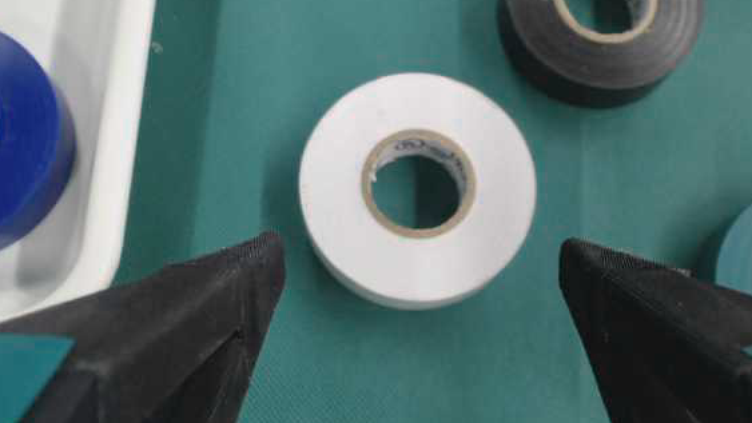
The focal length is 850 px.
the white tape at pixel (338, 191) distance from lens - 26.5cm
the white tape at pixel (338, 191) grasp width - 7.5cm
